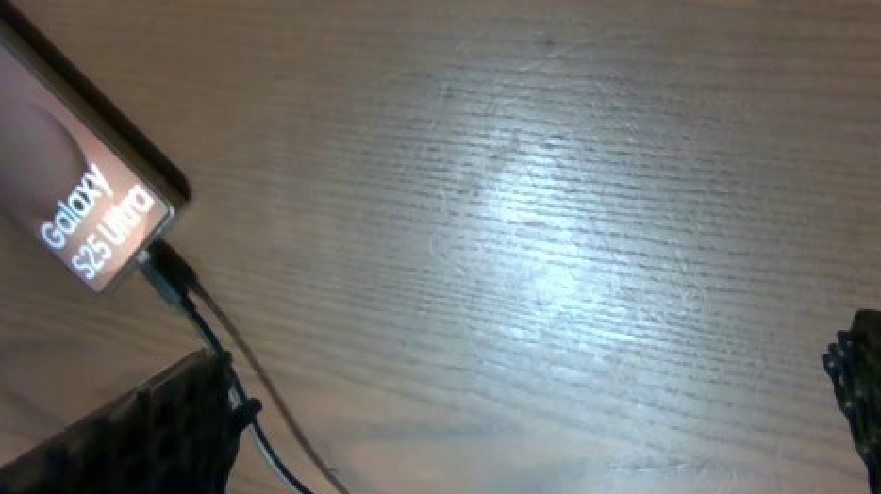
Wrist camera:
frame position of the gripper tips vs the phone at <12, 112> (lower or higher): lower
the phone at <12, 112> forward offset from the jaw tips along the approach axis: 16 cm
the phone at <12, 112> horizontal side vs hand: left
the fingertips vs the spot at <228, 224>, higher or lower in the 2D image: lower
